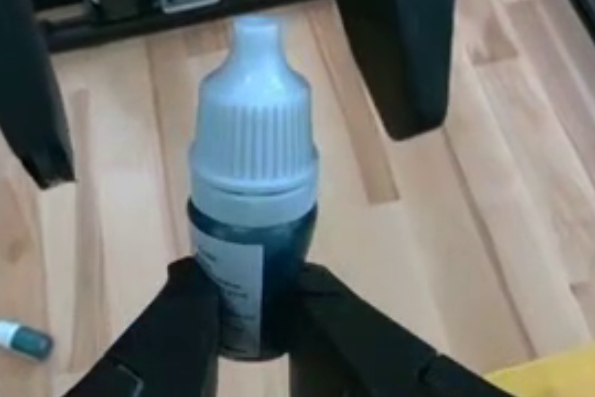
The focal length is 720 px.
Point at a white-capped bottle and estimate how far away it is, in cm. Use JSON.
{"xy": [254, 164], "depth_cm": 8.9}
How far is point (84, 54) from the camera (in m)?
0.630
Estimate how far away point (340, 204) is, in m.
0.525
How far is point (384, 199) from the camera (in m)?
0.522
